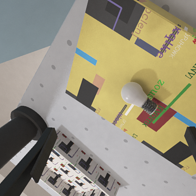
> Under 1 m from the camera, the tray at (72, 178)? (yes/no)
yes
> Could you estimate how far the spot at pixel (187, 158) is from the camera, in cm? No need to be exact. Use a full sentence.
From the lens, the spot at pixel (187, 158) is about 18 cm away.
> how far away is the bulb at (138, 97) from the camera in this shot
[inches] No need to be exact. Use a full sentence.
The z-distance from the camera to the bulb at (138, 97) is 6 in.
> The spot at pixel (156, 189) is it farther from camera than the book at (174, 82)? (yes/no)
yes
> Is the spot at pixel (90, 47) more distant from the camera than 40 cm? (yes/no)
no
